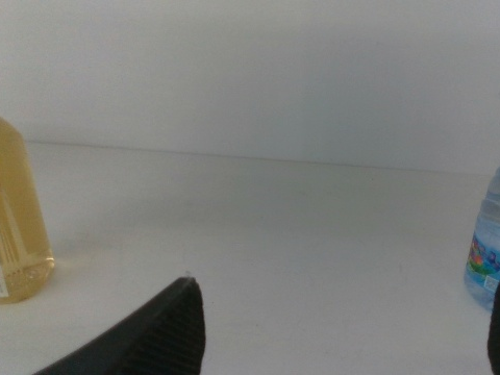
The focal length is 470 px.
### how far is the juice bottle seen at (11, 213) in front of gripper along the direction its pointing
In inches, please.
approximately 8.8 in

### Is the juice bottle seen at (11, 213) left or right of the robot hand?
left

